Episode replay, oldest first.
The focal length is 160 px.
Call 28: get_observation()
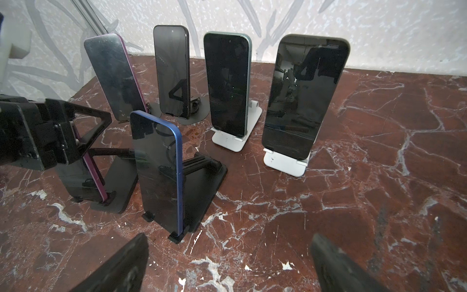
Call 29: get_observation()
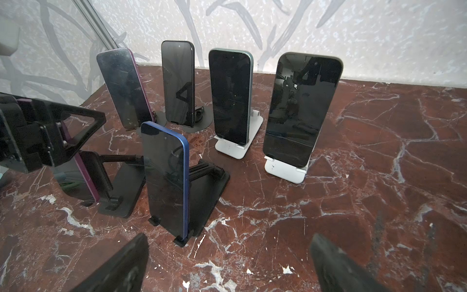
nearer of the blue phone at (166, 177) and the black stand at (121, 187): blue phone
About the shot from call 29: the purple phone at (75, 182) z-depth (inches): 9.1
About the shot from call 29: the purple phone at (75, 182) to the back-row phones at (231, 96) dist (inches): 10.0
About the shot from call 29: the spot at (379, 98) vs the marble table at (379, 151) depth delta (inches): 2.3
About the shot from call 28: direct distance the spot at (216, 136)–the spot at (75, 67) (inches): 24.7
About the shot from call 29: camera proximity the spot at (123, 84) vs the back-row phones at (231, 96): back-row phones at (231, 96)
